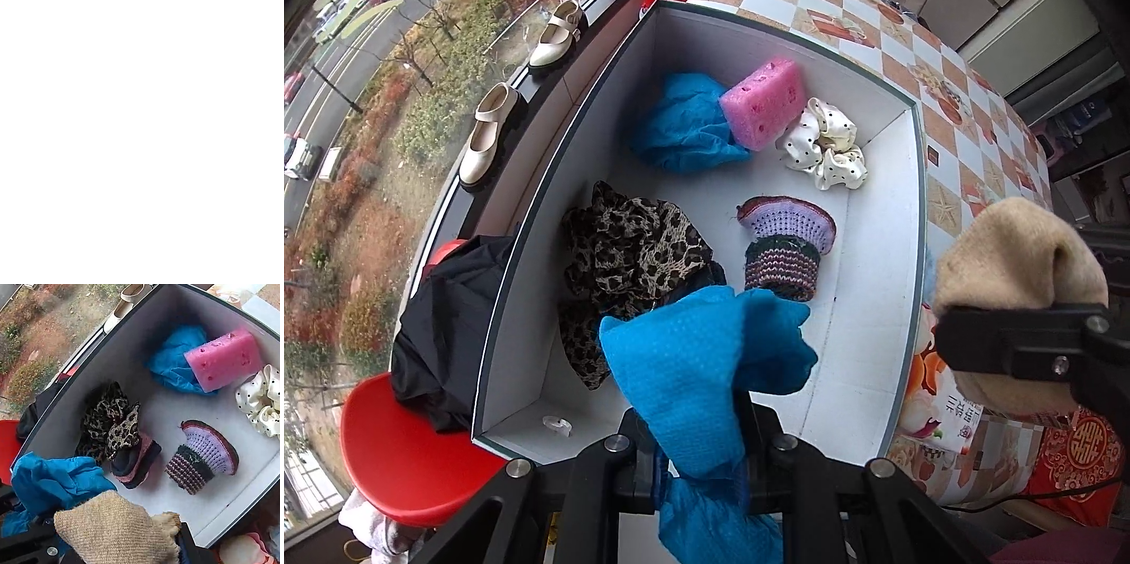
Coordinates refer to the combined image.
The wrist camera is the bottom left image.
Looking through the camera, the spot at pixel (150, 528) is about 91 mm away.
The nearer to the camera, of the spot at pixel (41, 545) and the beige knitted sock at pixel (126, 558), is the beige knitted sock at pixel (126, 558).
Between the spot at pixel (137, 527) and the spot at pixel (264, 442), the lens is nearest to the spot at pixel (137, 527).
The depth of the spot at pixel (136, 321) is 235 mm.
In camera coordinates, the spot at pixel (128, 445) has a depth of 239 mm.
Straight-line distance, the beige knitted sock at pixel (126, 558) to the spot at pixel (150, 528): 18 mm.
From the lens, the spot at pixel (177, 460) is about 227 mm away.
The segment joining the spot at pixel (264, 442) and the spot at pixel (128, 445) has a length of 156 mm.
